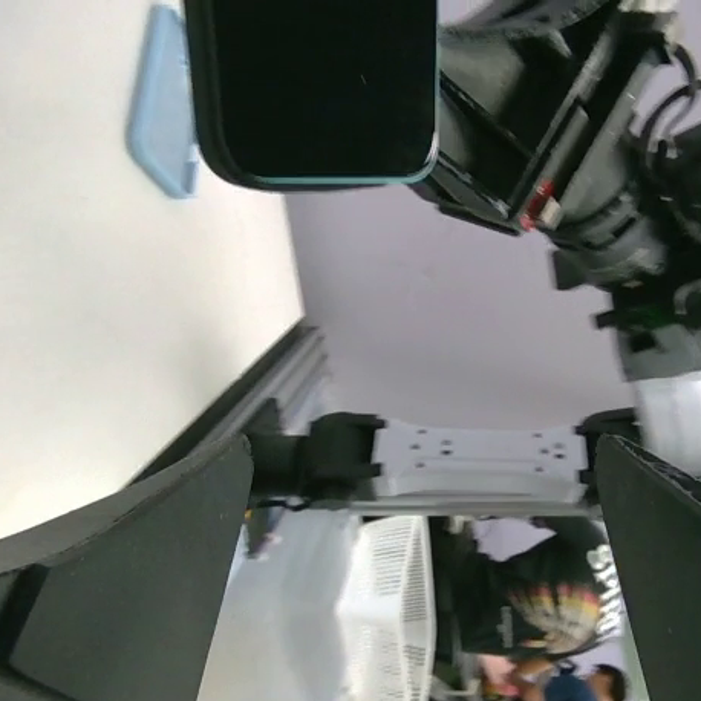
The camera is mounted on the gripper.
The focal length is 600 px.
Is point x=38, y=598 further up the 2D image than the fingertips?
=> No.
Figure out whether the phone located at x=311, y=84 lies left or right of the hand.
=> Left.
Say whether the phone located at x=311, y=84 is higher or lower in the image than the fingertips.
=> Higher.
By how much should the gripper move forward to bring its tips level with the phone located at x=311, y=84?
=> 8.7 cm.
